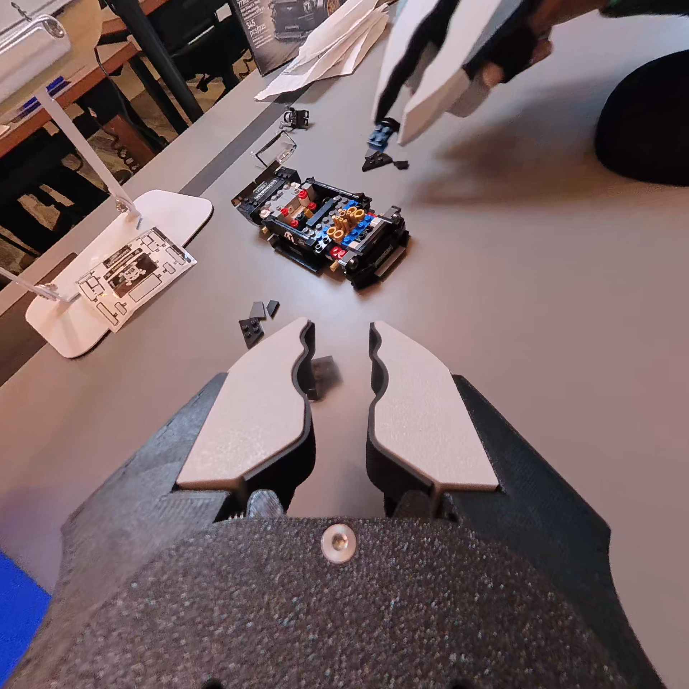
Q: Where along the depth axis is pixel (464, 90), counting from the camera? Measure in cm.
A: Approx. 19.2 cm
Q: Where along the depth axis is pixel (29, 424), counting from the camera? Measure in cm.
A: Approx. 26.1 cm
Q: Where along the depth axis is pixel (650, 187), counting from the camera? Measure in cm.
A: Approx. 19.1 cm
